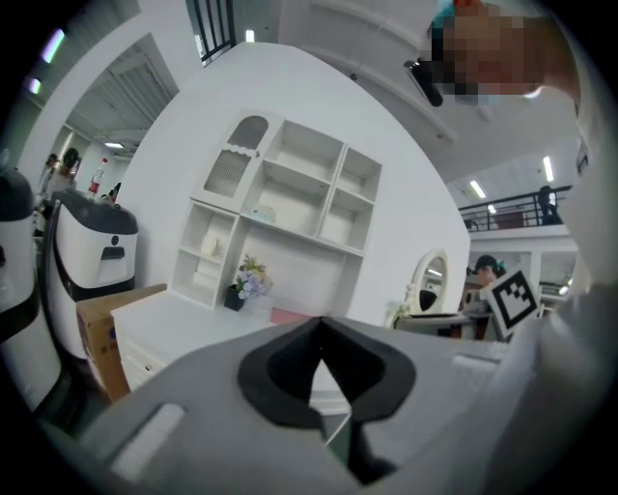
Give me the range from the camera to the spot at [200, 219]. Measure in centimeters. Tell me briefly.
The camera is separated from the spot at [200, 219] by 74.0 centimeters.
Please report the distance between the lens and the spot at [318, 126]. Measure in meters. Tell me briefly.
Measured from the camera, the spot at [318, 126] is 0.988 meters away.
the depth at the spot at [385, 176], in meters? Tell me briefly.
The distance from the camera to the spot at [385, 176] is 1.111 meters.
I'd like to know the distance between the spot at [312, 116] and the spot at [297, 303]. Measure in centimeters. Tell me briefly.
From the spot at [312, 116] to the spot at [297, 303] it is 148.6 centimeters.
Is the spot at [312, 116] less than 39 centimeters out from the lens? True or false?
False.
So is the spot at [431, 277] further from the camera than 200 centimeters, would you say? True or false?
False.
